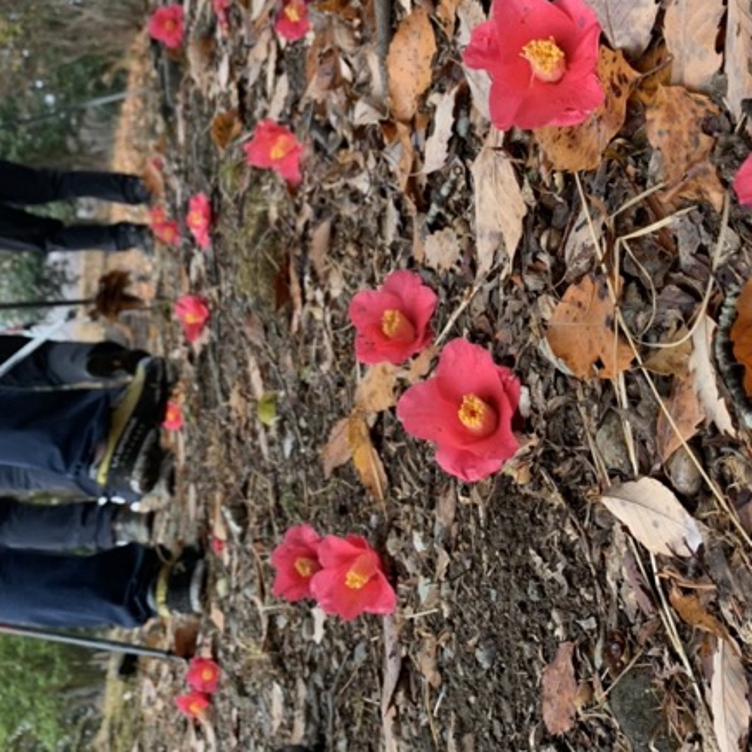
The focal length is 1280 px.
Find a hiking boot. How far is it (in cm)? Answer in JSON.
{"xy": [135, 433], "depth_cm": 234.6}
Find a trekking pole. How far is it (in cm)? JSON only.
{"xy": [42, 633], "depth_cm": 263.0}
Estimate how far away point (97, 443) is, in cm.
227.1
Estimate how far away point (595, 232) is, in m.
1.290
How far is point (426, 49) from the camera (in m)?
1.564
